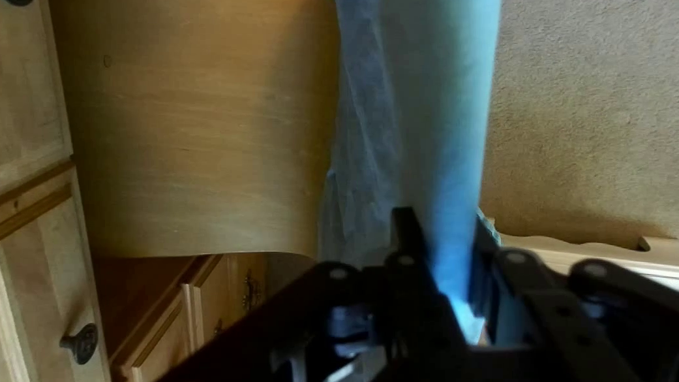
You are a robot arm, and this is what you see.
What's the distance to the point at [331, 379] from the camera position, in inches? ~5 in
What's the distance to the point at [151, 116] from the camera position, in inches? ~23 in
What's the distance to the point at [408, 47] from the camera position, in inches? ~6 in
